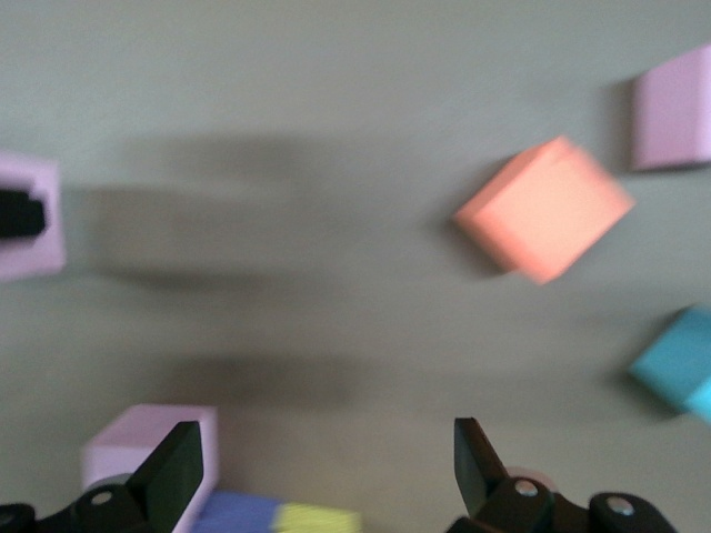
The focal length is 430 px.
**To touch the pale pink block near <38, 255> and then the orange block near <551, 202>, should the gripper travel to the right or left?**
Right

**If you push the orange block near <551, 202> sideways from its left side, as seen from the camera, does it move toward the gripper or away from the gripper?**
Away from the gripper

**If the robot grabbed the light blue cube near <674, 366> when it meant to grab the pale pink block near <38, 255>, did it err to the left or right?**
Right

